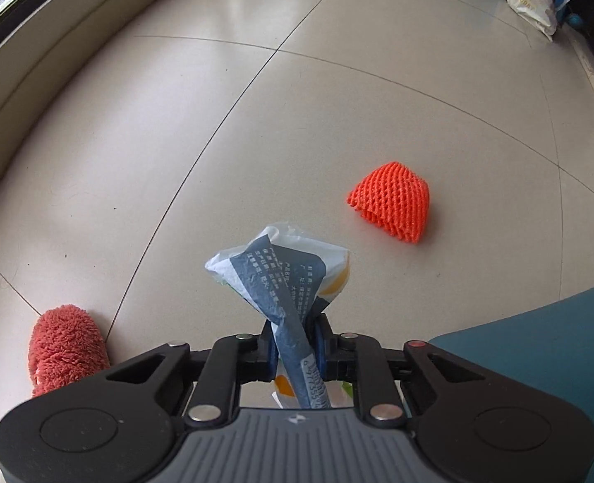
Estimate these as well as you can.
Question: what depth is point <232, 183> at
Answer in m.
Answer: Somewhere near 0.419 meters.

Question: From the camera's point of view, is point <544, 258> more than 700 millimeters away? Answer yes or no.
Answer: no

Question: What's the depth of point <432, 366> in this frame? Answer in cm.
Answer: About 7.7 centimeters.

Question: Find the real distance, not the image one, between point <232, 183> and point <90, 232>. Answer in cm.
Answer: 24.0 centimeters

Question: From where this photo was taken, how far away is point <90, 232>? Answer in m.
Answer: 0.400 meters from the camera.

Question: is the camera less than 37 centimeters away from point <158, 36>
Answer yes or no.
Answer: no

